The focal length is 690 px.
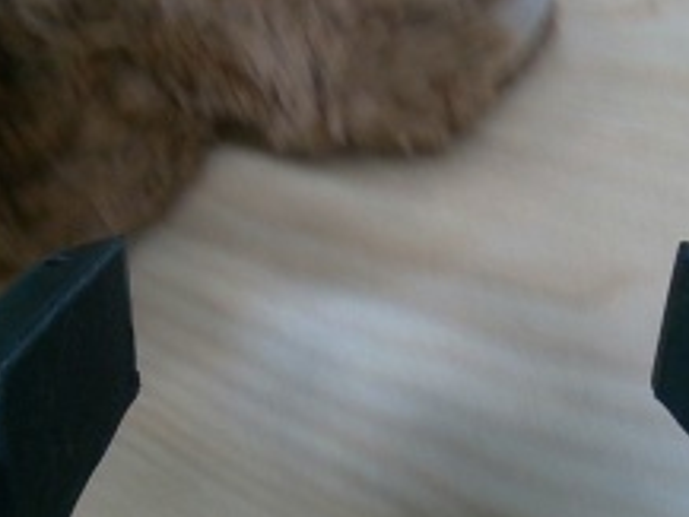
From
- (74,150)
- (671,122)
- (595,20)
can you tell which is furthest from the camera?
(595,20)

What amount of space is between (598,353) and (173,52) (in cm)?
12.4

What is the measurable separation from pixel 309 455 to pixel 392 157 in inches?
3.40

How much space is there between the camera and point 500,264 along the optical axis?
0.570ft

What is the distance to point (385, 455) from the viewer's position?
0.501ft

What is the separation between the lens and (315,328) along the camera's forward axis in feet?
0.561

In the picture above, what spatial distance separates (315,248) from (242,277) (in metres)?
0.021

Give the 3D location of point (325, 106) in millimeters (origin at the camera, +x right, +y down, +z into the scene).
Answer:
(-5, -39, 176)

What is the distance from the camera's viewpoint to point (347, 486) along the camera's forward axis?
0.493 feet

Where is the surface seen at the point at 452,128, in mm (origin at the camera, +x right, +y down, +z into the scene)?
(30, -36, 192)

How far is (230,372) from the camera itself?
6.60 inches

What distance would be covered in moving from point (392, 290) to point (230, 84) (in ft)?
0.217

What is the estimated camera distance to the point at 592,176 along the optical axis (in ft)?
0.606

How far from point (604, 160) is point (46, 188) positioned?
0.145 meters

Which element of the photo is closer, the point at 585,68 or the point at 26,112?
the point at 26,112

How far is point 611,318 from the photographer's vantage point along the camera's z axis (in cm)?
16.3

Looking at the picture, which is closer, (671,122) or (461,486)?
(461,486)

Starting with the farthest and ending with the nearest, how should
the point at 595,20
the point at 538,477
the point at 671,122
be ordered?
the point at 595,20 > the point at 671,122 > the point at 538,477

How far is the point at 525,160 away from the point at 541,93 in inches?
1.02

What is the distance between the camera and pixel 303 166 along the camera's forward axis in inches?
7.78

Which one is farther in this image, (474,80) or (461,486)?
(474,80)

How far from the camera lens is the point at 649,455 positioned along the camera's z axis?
0.146m

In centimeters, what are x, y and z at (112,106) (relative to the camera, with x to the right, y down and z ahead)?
(-5.8, -3.8, 16.9)
